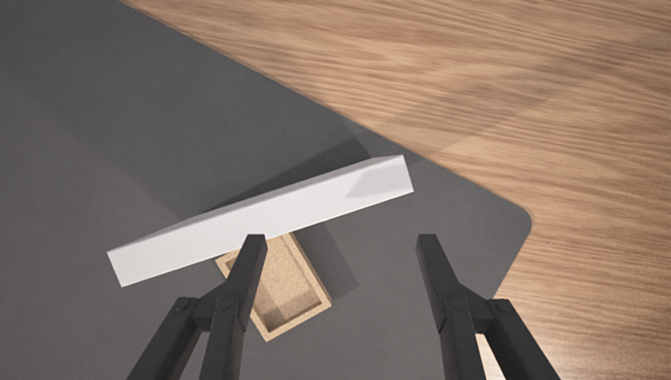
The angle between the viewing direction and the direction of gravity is 6 degrees.
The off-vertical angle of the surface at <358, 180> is 90 degrees.
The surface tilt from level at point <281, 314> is 0 degrees.
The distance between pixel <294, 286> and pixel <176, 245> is 129 mm.
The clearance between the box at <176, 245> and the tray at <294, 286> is 7 mm.
